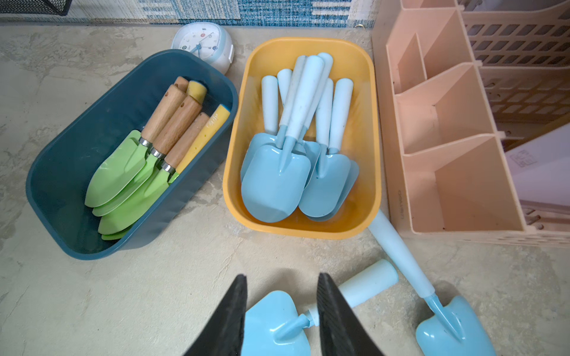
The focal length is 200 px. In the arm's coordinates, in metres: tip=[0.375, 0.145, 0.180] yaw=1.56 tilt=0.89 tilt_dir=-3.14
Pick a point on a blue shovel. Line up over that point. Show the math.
Blue shovel: pixel (452, 334)
Going straight down, the gripper lands at: (285, 281)
Gap right in the image ≈ 0.170 m
Gap up in the image ≈ -0.043 m
Image right, in the arm's axes = (cos(yaw), sin(yaw)) = (cos(1.56), sin(1.56)) = (0.011, 1.000)
Image up, in the arm's axes = (-sin(yaw), cos(yaw)) = (-1.000, 0.011)
Move = gap right · image right + gap up · image up = 0.170 · (0.011, 1.000) + (-0.043) · (-1.000, 0.011) = (0.045, 0.170) m
New position = tip + move = (0.375, 0.145) + (0.045, 0.170) = (0.420, 0.315) m
Length of the move = √(0.045² + 0.170²) = 0.176 m
Lined up before moving (within 0.02 m)? 0.176 ≥ 0.02, so no
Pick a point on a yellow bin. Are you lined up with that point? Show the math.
Yellow bin: pixel (276, 55)
Going straight down, the gripper lands at: (285, 281)
Gap right in the image ≈ -0.013 m
Gap up in the image ≈ 0.278 m
Image right, in the arm's axes = (cos(yaw), sin(yaw)) = (cos(1.56), sin(1.56)) = (0.011, 1.000)
Image up, in the arm's axes = (-sin(yaw), cos(yaw)) = (-1.000, 0.011)
Move = gap right · image right + gap up · image up = -0.013 · (0.011, 1.000) + 0.278 · (-1.000, 0.011) = (-0.278, -0.010) m
New position = tip + move = (0.375, 0.145) + (-0.278, -0.010) = (0.097, 0.135) m
Length of the move = √((-0.278)² + (-0.010)²) = 0.278 m
Lined up (within 0.02 m)? 0.278 ≥ 0.02, so no
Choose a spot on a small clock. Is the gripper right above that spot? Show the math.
Small clock: pixel (202, 39)
Going straight down, the gripper lands at: (285, 281)
Gap right in the image ≈ -0.139 m
Gap up in the image ≈ 0.342 m
Image right, in the arm's axes = (cos(yaw), sin(yaw)) = (cos(1.56), sin(1.56)) = (0.011, 1.000)
Image up, in the arm's axes = (-sin(yaw), cos(yaw)) = (-1.000, 0.011)
Move = gap right · image right + gap up · image up = -0.139 · (0.011, 1.000) + 0.342 · (-1.000, 0.011) = (-0.344, -0.135) m
New position = tip + move = (0.375, 0.145) + (-0.344, -0.135) = (0.031, 0.010) m
Length of the move = √((-0.344)² + (-0.135)²) = 0.370 m
Lined up (within 0.02 m)? 0.370 ≥ 0.02, so no
